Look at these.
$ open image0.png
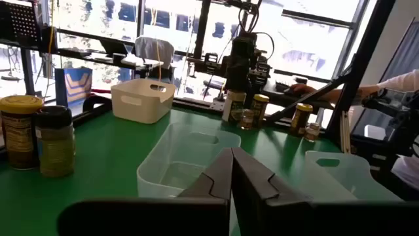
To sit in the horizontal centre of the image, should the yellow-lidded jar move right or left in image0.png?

right

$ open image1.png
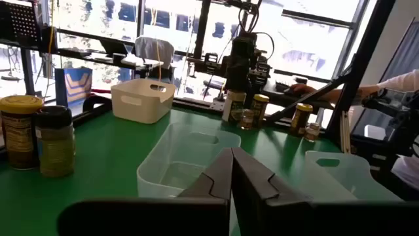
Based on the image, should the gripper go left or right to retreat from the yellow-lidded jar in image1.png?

right

